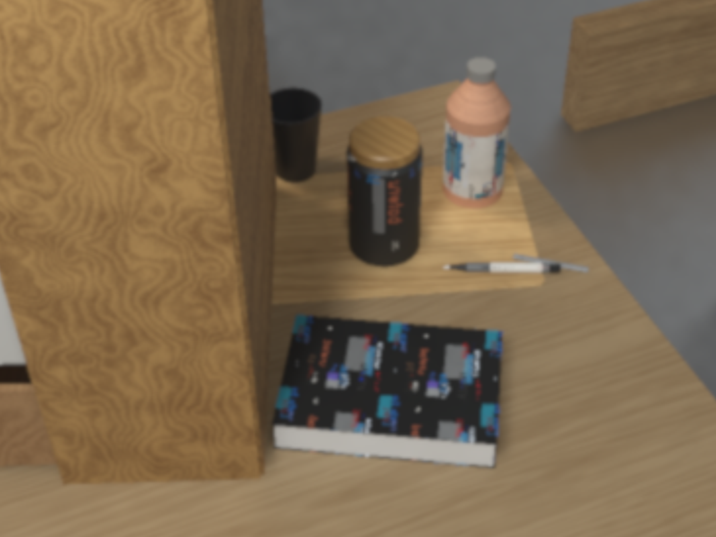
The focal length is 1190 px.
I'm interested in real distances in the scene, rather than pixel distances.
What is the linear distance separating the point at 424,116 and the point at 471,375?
1.495 ft

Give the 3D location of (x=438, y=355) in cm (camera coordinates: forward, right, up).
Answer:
(114.6, 7.7, -8.4)

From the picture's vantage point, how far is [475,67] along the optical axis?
1254mm

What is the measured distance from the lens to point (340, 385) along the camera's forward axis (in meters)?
1.122

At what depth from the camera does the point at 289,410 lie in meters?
1.101

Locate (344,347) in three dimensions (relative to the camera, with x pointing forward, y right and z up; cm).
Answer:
(115.5, -1.3, -7.7)

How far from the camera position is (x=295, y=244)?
131.3 cm

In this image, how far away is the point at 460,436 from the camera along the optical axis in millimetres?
1077

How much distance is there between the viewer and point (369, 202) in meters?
1.217

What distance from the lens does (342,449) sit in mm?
1105

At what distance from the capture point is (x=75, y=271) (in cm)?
90.1

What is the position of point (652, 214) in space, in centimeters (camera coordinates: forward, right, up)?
(275.0, 68.3, 12.5)

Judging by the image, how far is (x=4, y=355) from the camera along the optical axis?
98.8 centimetres
